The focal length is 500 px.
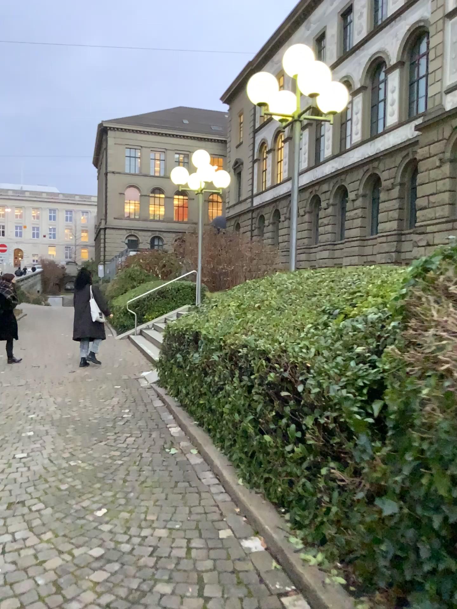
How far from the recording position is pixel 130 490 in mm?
3508

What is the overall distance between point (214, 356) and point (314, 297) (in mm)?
1018

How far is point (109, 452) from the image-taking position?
14.0 ft

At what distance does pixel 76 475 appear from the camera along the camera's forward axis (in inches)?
148

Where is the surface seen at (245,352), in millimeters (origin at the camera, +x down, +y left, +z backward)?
(419, -136, -3893)

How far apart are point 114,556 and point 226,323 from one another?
253cm

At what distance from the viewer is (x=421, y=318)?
2248 mm

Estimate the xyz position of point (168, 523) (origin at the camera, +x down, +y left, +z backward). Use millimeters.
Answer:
(1353, 351, -3020)

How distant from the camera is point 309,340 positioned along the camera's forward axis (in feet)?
10.9

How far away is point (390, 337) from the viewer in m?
2.95

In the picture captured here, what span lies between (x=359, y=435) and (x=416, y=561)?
639 millimetres

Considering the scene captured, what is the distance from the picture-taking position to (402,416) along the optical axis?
219 centimetres

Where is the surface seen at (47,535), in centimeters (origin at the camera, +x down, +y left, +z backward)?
(135, 102, -287)

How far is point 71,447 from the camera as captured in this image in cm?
438

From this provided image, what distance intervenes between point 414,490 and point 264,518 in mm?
1339

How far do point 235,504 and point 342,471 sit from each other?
104 centimetres

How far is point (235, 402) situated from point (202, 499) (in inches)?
28.2

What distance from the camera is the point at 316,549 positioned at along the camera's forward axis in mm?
2502
